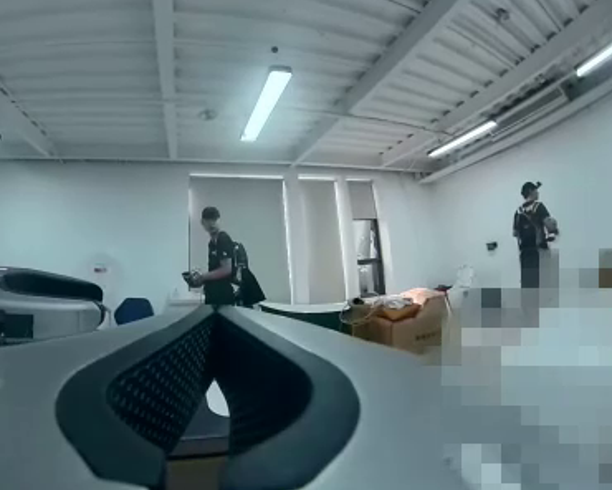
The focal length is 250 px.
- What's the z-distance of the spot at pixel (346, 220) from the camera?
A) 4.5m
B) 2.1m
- A) 4.5m
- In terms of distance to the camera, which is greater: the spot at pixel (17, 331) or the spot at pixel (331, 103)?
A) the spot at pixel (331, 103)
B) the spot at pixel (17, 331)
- A) the spot at pixel (331, 103)
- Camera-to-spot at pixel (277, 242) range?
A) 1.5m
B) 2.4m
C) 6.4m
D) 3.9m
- D) 3.9m
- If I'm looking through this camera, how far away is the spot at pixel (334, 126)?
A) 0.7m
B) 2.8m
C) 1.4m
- B) 2.8m
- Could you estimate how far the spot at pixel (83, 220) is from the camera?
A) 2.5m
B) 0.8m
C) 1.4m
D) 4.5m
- A) 2.5m
